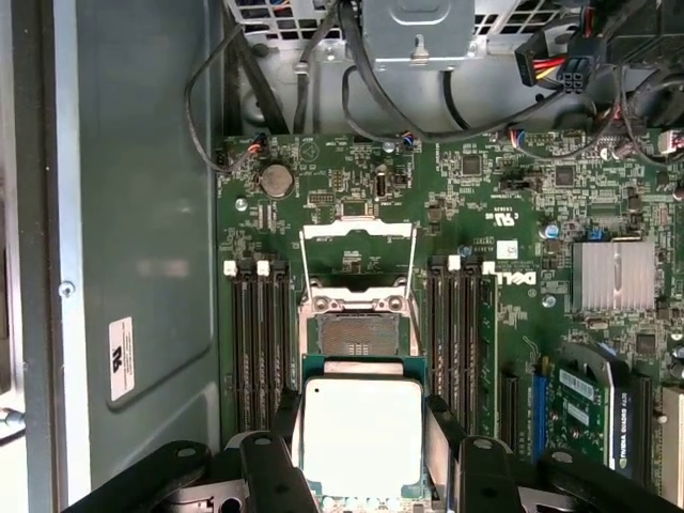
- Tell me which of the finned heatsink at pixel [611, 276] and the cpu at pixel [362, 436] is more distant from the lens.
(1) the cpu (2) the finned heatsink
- 2
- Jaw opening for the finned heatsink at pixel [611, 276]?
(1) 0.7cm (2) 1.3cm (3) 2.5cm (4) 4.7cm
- 4
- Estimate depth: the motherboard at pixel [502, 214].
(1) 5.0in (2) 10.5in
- 2
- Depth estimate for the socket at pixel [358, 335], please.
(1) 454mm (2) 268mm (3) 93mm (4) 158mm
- 2
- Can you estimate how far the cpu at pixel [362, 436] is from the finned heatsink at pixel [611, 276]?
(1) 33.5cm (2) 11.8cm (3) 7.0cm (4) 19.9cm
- 4
